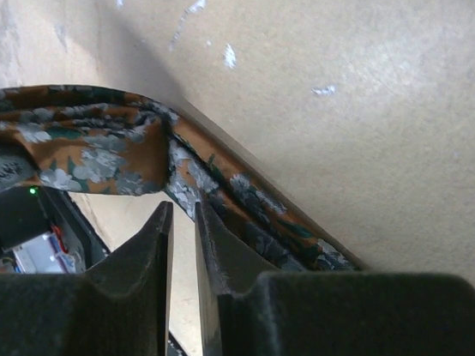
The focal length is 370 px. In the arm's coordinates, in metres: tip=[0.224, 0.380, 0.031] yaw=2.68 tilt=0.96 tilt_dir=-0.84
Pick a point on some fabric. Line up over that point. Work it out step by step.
Fabric: pixel (111, 145)
Where the gripper would land: (219, 190)
Offset right in the picture ≈ -0.024 m
Offset up in the picture ≈ 0.023 m
Picture right, in the arm's axes = (cos(yaw), sin(yaw)) = (cos(2.68), sin(2.68)) = (-0.895, 0.445)
Picture up, in the arm's axes = (-sin(yaw), cos(yaw)) = (-0.445, -0.895)
Move = offset right × picture right + offset up × picture up = -0.024 × (-0.895, 0.445) + 0.023 × (-0.445, -0.895) = (0.011, -0.031) m
Target = tip + move = (0.224, 0.380) + (0.011, -0.031) = (0.235, 0.349) m
Length of the move = √(0.011² + (-0.031)²) = 0.033 m
Lined up before moving (within 0.02 m)? 0.033 ≥ 0.02, so no
